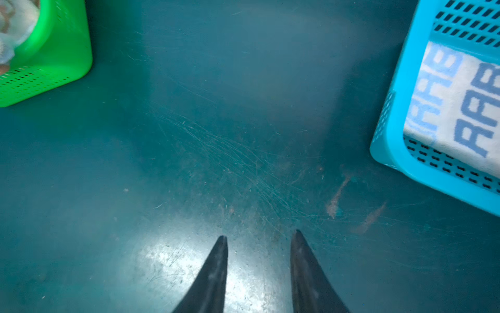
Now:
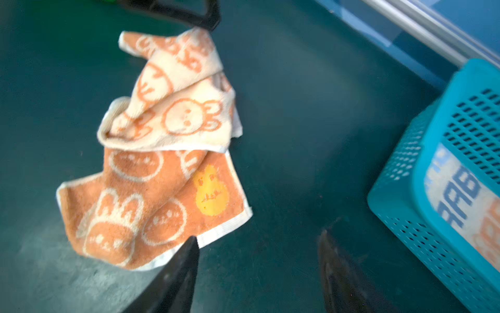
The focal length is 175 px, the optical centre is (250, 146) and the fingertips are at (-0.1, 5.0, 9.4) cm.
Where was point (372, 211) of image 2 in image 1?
[379, 162]
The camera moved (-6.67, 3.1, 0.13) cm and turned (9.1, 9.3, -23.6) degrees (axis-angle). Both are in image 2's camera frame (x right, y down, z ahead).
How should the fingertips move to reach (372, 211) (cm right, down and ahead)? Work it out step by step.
Match in image 1: (379, 162)
Lens distortion: small
Without the rotation = (379, 162) rotated by (-9.1, -9.3, 23.6) degrees = (324, 230)
Disparity in x = 324 − 372 = -48 px
Pixels from centre = 324 − 250 = 74 px
Depth = (focal length × move right − pixels from centre × move ahead) ÷ disparity = (175 × (-6.67) − 74 × 0.13) ÷ (-48) = (-1167.25 − 9.62) ÷ (-48) = -1176.87 ÷ (-48) = 24.5 cm
Right of the camera ≈ 17.0 cm
Down from the camera ≈ 8.6 cm
From the fingertips = (right, down, depth) − fingertips = (17.0, 8.6, 24.5) − (-0.1, 5.0, 9.4) = (17.1, 3.6, 15.1) cm
Between the fingers? no
